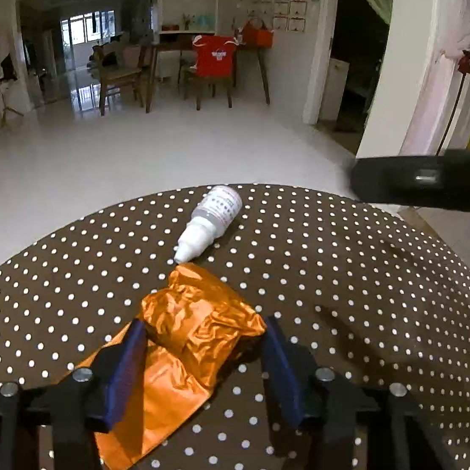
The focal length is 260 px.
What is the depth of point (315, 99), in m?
2.114
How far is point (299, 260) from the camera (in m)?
0.170
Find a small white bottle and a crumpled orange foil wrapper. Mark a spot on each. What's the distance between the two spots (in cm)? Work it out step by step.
Small white bottle: at (211, 221), depth ≈ 16.8 cm
Crumpled orange foil wrapper: at (186, 348), depth ≈ 10.8 cm
Gap in the image plane ≈ 6.4 cm
Depth gap = 16.8 - 10.8 = 6.0 cm
Total distance = sqrt(gap in the image plane^2 + depth gap^2) = sqrt(6.4^2 + 6.0^2) = 8.8 cm
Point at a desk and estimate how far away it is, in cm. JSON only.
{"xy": [178, 47], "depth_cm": 197.2}
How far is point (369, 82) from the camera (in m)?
2.008
